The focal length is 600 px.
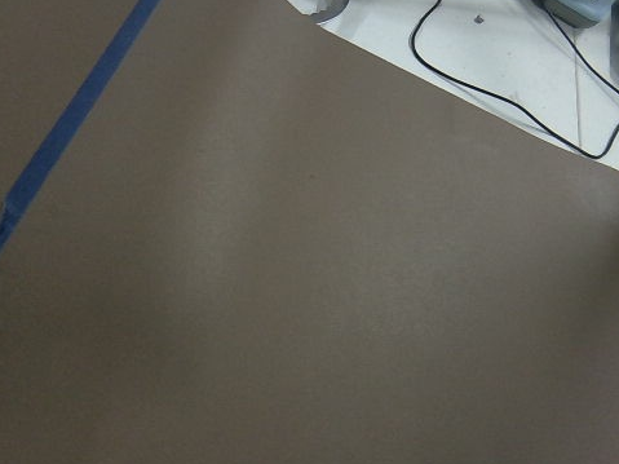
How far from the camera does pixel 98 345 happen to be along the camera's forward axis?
0.800 feet

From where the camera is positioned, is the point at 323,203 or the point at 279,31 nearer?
the point at 323,203

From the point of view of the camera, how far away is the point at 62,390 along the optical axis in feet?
0.759

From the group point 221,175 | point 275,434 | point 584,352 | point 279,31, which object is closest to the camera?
point 275,434

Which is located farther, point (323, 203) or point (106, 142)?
point (323, 203)

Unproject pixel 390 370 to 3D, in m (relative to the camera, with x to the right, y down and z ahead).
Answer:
(0.039, 0.066, 0.288)

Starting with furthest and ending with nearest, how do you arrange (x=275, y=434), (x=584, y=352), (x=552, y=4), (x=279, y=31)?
(x=552, y=4), (x=279, y=31), (x=584, y=352), (x=275, y=434)

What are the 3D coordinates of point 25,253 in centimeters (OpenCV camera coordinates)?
(-11.7, 0.9, 24.9)

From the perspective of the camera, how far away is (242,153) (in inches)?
12.37

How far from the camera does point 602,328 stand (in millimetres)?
355

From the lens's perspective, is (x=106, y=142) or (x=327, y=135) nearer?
(x=106, y=142)

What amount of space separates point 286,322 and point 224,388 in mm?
42

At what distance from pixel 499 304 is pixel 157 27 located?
24.4cm

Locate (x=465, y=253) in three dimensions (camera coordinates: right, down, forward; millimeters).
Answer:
(89, 12, 341)

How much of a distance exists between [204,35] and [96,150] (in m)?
0.103

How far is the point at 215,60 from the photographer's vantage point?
33.7cm

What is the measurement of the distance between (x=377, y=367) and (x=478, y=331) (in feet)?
0.220

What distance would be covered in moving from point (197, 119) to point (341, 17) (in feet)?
0.996

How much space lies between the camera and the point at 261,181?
31.1 centimetres

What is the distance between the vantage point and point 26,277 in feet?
0.805

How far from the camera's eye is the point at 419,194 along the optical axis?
35.0 cm

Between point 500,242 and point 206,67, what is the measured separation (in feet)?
0.651

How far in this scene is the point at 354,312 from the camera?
0.296 m
